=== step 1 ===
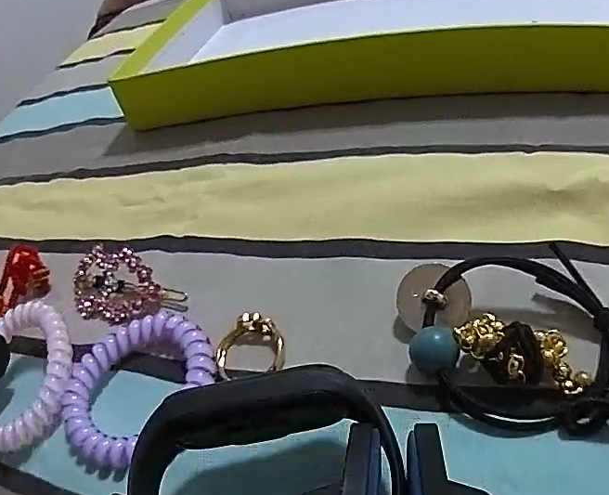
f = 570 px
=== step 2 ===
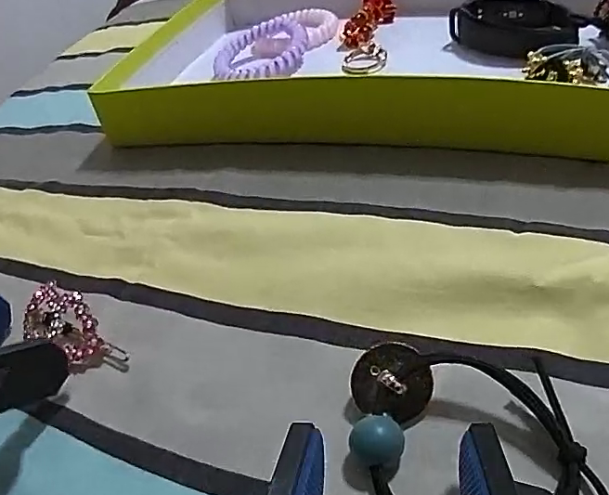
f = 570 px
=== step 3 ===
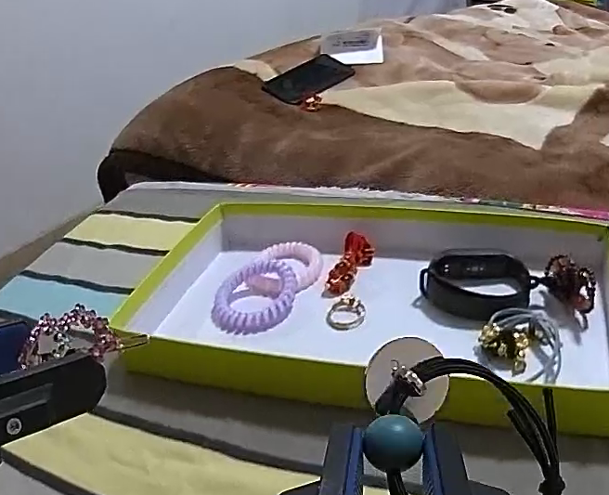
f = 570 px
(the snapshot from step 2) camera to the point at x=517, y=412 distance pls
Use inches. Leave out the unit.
5.1
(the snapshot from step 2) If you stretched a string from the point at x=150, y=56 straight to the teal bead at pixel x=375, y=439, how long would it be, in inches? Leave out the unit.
10.2
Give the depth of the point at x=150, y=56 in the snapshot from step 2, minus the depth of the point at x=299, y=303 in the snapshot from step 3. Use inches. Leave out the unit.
-1.9
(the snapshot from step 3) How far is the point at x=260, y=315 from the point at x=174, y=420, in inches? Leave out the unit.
3.3
